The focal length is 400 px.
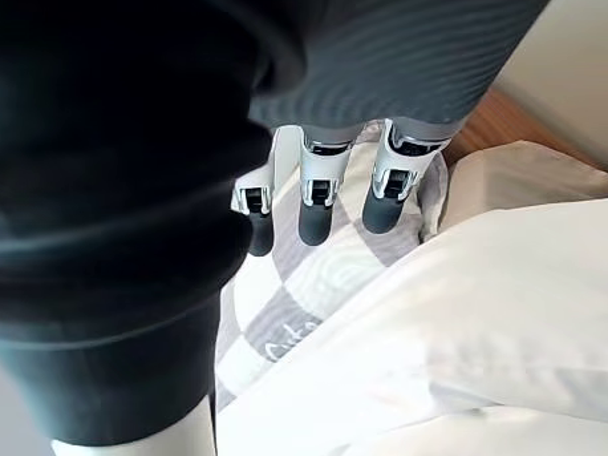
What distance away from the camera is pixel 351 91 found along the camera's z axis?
84 millimetres

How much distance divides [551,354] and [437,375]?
0.071 m

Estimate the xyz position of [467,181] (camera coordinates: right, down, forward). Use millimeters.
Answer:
(208, -58, 545)

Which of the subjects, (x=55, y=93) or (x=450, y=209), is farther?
(x=450, y=209)

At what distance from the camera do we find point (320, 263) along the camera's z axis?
503 millimetres

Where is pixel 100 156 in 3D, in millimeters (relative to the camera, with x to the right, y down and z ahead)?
(-23, -8, 45)

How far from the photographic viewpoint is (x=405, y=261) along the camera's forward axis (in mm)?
419

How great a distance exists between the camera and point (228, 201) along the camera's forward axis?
2.53 inches

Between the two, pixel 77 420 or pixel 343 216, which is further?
pixel 343 216

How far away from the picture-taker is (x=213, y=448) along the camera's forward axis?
0.077m

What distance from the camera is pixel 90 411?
57 millimetres

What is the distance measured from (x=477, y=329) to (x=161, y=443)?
0.280 meters

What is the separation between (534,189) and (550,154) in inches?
4.09

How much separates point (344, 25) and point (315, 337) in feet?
1.422

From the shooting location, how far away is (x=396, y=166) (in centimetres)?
15.1

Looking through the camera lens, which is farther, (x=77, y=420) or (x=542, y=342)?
(x=542, y=342)

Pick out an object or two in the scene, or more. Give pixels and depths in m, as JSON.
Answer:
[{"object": "pillow", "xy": [536, 180], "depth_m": 0.567}]

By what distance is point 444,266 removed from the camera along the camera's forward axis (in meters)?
0.362
